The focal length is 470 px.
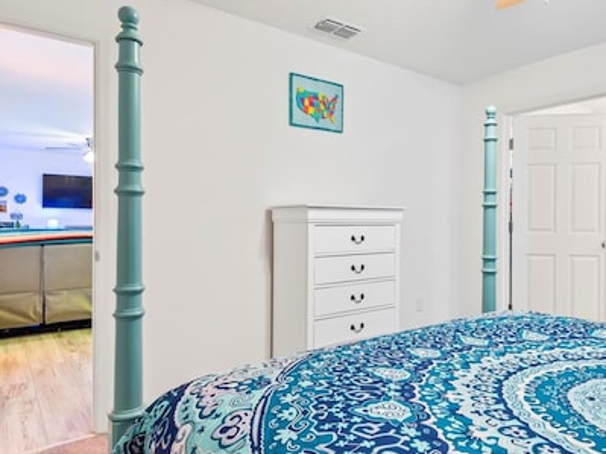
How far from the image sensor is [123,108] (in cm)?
136

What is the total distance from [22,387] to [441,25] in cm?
339

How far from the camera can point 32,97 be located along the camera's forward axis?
17.0 feet

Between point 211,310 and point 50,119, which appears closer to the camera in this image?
point 211,310

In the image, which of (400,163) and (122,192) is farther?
(400,163)

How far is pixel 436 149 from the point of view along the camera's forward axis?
12.5ft

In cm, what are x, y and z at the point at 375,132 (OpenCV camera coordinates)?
(55, -70, 343)

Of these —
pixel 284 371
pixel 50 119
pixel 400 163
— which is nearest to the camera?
pixel 284 371

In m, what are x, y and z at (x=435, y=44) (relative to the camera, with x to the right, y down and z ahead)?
(0.90, -1.23, 3.09)

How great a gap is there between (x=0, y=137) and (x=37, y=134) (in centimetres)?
85

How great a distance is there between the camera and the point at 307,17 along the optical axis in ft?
9.00

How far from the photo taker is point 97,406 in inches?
93.8

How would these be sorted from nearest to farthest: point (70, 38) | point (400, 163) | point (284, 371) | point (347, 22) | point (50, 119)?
point (284, 371)
point (70, 38)
point (347, 22)
point (400, 163)
point (50, 119)

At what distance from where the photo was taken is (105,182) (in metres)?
2.33

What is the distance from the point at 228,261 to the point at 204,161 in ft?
1.92

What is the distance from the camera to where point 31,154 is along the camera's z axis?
9113 millimetres

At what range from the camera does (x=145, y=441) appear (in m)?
1.03

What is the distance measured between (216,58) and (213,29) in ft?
0.52

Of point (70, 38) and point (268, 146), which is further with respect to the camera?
point (268, 146)

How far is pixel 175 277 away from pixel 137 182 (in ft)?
4.24

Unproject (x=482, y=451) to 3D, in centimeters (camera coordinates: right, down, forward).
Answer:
(25, 31, 63)

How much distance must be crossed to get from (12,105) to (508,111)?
17.3 ft

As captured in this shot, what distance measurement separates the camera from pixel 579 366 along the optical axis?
1.00m
